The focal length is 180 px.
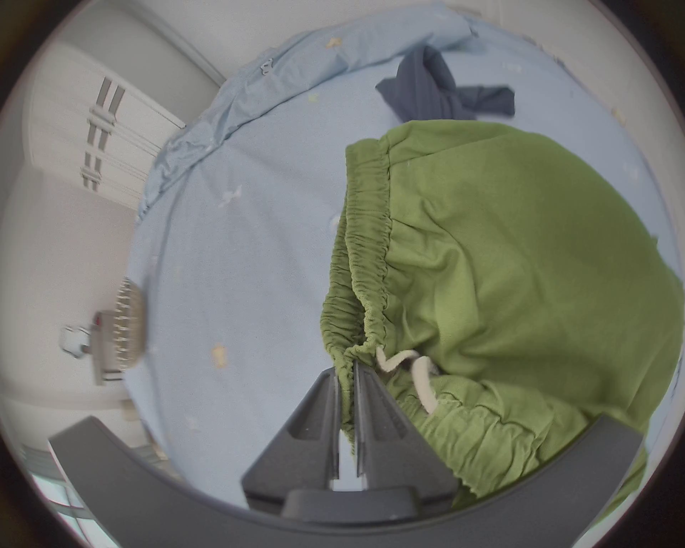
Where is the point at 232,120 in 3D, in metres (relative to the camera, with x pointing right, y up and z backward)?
(-0.251, 0.354, -0.309)

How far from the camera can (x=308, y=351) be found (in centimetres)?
16.0

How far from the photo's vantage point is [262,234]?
0.21m

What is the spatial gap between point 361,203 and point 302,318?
0.11 metres

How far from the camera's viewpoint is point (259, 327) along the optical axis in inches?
7.35

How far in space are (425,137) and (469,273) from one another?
0.12 meters

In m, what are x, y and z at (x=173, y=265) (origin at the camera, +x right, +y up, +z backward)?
(-0.357, 0.020, -0.309)

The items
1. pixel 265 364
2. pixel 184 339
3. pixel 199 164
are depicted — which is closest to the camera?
pixel 265 364

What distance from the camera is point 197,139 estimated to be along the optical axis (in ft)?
1.18

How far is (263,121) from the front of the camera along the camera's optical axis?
29.2 centimetres

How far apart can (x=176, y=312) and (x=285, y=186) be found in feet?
1.01

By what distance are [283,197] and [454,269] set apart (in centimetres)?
19.7

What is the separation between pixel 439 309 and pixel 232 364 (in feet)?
0.76

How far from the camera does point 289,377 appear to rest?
163 millimetres

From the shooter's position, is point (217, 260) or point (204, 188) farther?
point (204, 188)

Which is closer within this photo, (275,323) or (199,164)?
(275,323)

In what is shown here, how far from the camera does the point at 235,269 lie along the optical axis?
8.61 inches

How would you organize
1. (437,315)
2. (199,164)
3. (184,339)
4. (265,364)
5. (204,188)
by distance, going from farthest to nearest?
(199,164), (204,188), (184,339), (265,364), (437,315)

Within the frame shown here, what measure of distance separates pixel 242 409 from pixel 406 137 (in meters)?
0.34

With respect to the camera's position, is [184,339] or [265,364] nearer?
[265,364]

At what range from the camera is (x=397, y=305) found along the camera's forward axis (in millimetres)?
114

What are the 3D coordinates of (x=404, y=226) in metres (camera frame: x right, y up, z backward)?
(0.044, 0.034, -0.125)

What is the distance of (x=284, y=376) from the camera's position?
165 millimetres
